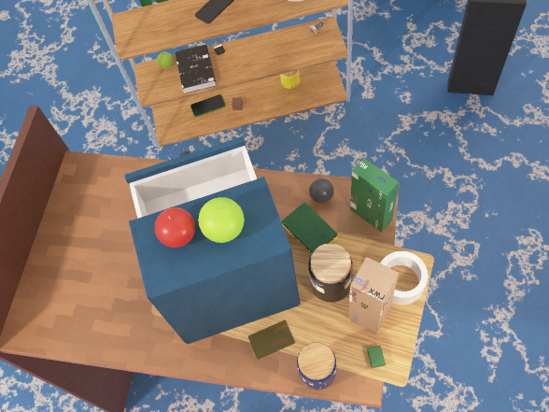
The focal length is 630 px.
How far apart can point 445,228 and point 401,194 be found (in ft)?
0.69

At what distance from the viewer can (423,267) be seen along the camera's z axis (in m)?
1.30

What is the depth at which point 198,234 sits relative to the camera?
110.2 cm

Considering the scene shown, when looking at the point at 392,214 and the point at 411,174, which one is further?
the point at 411,174

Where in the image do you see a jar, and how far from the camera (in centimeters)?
(316, 365), 117.9 centimeters

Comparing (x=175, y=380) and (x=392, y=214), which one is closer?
(x=392, y=214)

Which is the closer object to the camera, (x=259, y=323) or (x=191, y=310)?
(x=191, y=310)

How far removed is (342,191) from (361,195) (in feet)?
0.42

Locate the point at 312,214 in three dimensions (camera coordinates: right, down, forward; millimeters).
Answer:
(84, 19, 1401)

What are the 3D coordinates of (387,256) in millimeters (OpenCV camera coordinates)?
(236, 106, 1321)

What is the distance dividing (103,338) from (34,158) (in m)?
0.44

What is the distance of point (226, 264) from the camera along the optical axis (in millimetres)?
1071

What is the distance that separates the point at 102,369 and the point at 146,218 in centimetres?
99.8

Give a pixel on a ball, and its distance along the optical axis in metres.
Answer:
(321, 191), 1.399 metres

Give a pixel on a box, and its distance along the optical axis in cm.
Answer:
(372, 294), 111.4 cm

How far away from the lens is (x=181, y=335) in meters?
1.27

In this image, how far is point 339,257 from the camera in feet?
4.09

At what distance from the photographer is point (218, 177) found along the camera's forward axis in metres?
1.26

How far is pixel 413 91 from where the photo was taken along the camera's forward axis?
266.2 centimetres

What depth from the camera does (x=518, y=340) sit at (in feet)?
7.08
